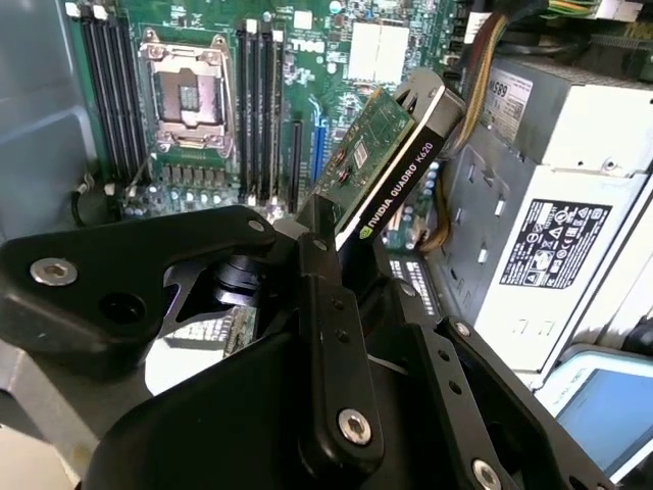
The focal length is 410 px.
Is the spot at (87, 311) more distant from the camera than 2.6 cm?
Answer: Yes
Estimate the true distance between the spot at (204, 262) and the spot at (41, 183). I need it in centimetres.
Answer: 28.8
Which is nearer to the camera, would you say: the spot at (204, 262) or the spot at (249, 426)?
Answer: spot at (249, 426)
